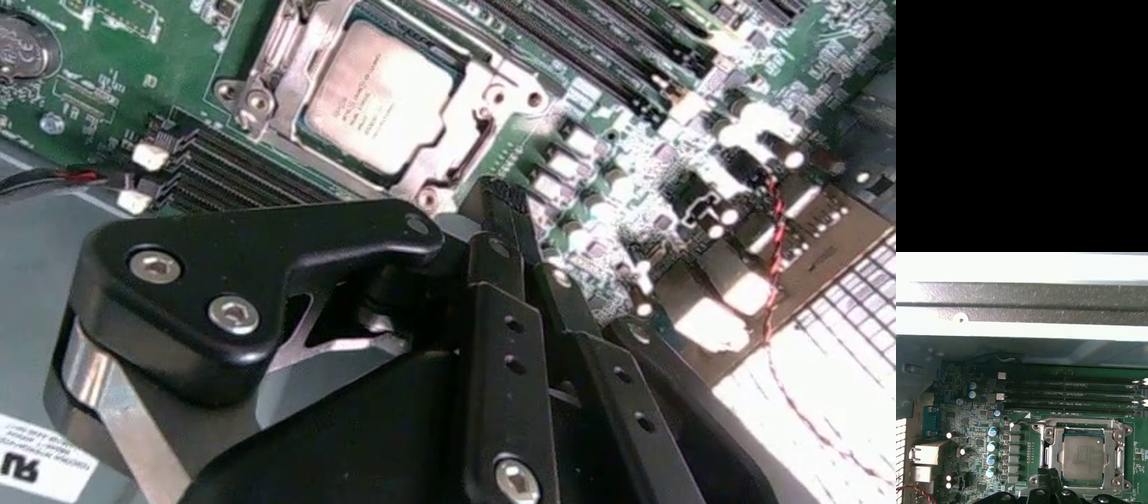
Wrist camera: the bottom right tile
Can I get the width of the cpu @ x=1082, y=454? Report lengths in inches. Number only.
1.8
What's the distance to the cpu @ x=1082, y=454 from the camera position? Report lengths in inches. Number only.
8.0
